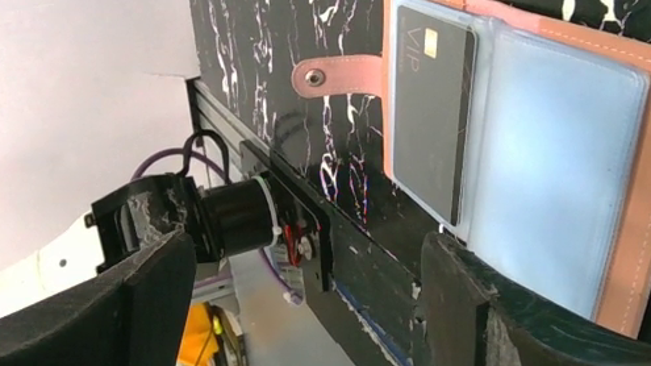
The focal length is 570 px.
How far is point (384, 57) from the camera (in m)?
0.275
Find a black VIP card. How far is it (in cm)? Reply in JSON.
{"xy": [435, 45], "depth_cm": 23.0}
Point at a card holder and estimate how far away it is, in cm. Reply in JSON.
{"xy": [326, 75], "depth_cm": 30.3}
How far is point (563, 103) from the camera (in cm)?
17.7
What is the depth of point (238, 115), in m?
0.586
